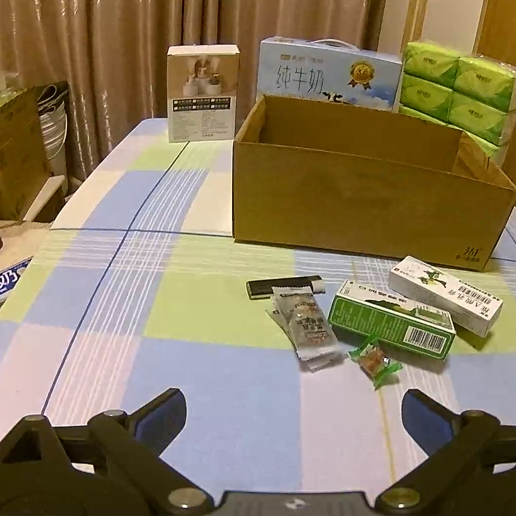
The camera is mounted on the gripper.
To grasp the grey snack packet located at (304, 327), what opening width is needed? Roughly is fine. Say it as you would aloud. four centimetres
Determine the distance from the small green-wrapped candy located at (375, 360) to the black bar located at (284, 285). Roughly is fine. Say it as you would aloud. thirteen centimetres
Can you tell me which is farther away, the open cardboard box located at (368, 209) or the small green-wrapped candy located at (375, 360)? the open cardboard box
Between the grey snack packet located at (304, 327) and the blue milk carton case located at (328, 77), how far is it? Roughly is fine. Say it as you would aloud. fifty-two centimetres
